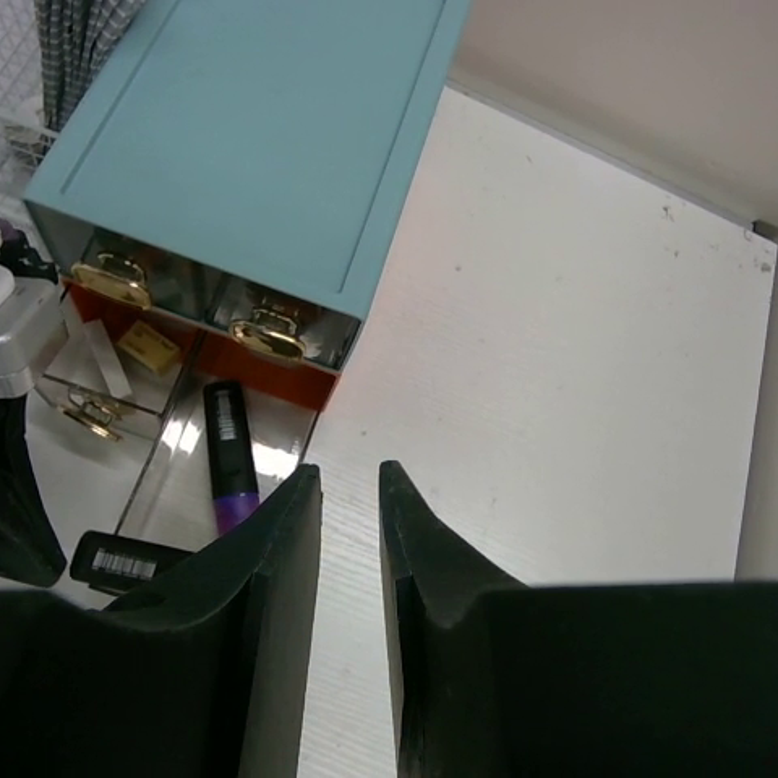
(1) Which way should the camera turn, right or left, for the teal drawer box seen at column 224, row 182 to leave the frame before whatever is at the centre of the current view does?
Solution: Right
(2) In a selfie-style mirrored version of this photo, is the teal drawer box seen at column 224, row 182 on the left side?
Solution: No
